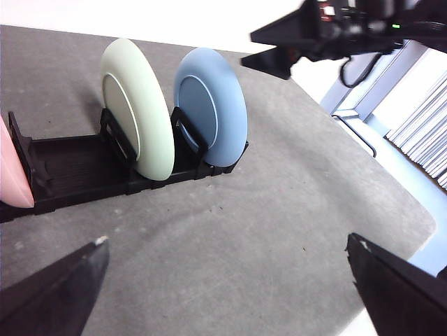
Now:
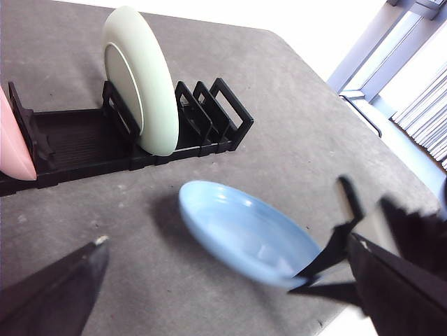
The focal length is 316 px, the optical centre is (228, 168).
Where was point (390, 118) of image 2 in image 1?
[385, 136]
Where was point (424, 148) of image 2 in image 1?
[419, 165]
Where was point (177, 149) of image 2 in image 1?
[173, 173]
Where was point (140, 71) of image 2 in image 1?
[137, 100]
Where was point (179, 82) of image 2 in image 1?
[175, 108]
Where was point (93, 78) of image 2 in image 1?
[92, 104]
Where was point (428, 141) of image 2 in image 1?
[423, 158]
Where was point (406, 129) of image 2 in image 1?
[400, 146]
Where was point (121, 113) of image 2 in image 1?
[118, 139]
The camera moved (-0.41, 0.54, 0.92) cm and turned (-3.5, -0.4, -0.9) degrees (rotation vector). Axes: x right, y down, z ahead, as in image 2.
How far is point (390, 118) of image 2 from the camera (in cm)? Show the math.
Same point in image 1: (385, 136)
Lens distortion: small
Corrected for the turn = (385, 136) rotated by (3.5, 0.4, 0.9) degrees = (390, 119)
Shift in y = 119 − 118 = 1 px, too small to triangulate
Estimated depth ≈ 344.2 cm
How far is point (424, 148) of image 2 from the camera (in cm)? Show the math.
Same point in image 1: (419, 165)
Lens distortion: small
Corrected for the turn = (419, 165) rotated by (3.5, 0.4, 0.9) degrees = (423, 149)
Shift in x = 423 − 424 = -1 px, too small to triangulate
Estimated depth ≈ 325.9 cm
